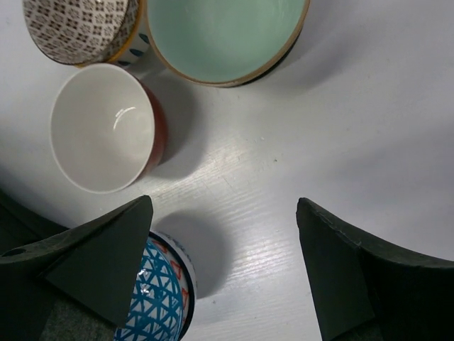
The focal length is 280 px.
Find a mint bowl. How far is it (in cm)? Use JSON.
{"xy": [223, 36], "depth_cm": 22.6}
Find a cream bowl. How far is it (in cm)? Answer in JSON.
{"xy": [103, 128], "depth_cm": 29.5}
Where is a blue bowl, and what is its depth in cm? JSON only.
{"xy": [152, 299], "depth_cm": 21.3}
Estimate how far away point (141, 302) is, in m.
0.209
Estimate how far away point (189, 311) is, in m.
0.231
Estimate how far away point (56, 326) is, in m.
0.073
